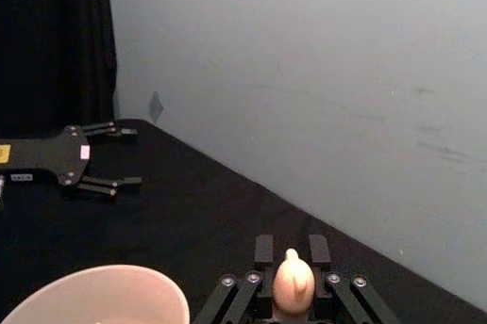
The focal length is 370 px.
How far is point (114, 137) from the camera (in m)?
0.432
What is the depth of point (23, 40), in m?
0.853
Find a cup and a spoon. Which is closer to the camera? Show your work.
Cup: pixel (87, 310), depth ≈ 31.0 cm
Spoon: pixel (294, 283), depth ≈ 13.2 cm
Depths: 13.2 < 31.0
Answer: spoon
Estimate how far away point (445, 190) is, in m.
0.412
